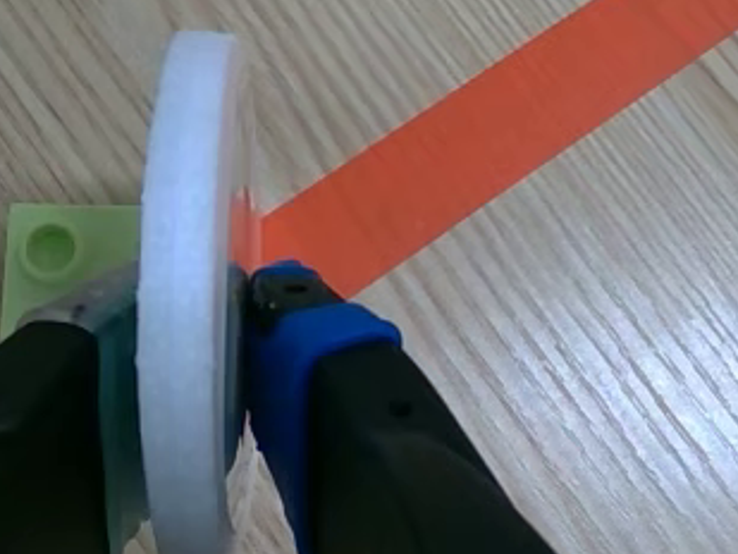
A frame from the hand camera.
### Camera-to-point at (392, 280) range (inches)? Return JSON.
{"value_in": 6.7}

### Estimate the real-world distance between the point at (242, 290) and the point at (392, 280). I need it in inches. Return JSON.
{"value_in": 2.3}

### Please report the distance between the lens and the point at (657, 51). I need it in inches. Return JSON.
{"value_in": 7.3}

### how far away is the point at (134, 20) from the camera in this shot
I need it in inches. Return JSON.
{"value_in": 6.8}

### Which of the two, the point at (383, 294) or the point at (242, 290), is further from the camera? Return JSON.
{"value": "point at (383, 294)"}

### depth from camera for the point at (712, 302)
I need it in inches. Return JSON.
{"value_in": 7.0}

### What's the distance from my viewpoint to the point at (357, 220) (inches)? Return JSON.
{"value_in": 6.7}

